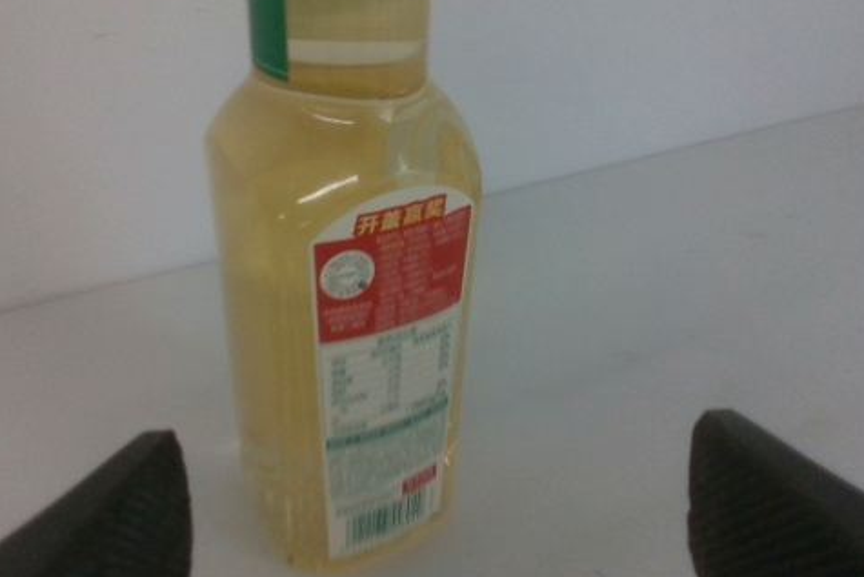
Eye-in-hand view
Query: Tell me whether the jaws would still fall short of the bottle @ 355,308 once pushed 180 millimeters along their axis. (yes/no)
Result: no
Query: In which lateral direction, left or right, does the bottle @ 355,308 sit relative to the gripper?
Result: Going by the photo, left.
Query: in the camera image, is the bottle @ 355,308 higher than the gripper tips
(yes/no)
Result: Yes.
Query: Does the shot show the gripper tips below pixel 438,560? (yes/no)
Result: No.
